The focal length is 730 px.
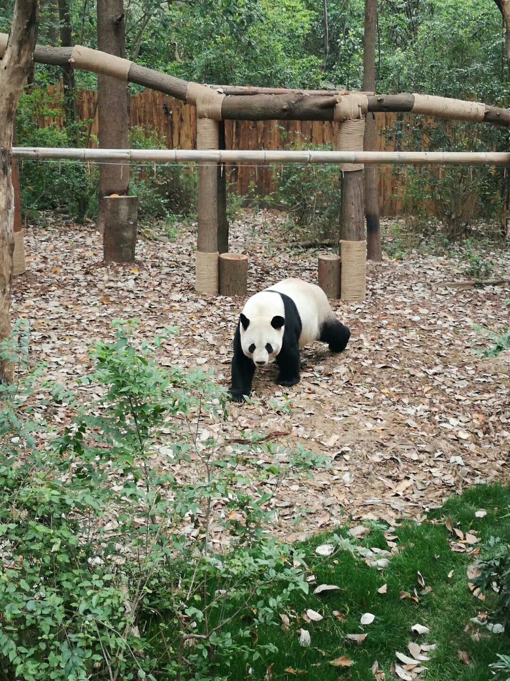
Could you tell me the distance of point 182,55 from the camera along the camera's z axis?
1717 centimetres

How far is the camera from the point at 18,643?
2465 millimetres

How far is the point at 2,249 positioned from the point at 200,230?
14.1 feet

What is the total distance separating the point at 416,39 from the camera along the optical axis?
1496cm

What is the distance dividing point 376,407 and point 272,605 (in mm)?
3419

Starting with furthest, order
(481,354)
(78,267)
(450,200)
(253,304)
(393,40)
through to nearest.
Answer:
(393,40) > (450,200) > (78,267) > (253,304) > (481,354)

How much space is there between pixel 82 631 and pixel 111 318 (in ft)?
16.2

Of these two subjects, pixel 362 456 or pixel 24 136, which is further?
pixel 24 136

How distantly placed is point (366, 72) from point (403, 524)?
7.11m

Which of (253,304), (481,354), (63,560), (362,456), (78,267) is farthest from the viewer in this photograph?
(78,267)

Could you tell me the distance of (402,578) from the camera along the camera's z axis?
3.72m

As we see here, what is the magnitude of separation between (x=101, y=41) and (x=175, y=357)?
16.3 feet

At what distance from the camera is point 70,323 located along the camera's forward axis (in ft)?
22.9

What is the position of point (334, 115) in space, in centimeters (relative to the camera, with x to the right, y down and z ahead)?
(88, -250, 808)

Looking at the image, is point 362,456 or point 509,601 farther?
point 362,456

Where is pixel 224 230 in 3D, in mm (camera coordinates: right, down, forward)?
(-372, -1319, 8727)

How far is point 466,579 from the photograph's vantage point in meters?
3.67

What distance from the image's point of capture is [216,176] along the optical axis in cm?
813

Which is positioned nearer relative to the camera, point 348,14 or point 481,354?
point 481,354

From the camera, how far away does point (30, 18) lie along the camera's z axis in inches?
155

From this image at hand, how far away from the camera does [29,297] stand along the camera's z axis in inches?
299

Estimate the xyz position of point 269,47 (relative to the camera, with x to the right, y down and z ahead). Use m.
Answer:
(0.30, -6.13, 15.19)

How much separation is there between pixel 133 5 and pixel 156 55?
9.60 ft
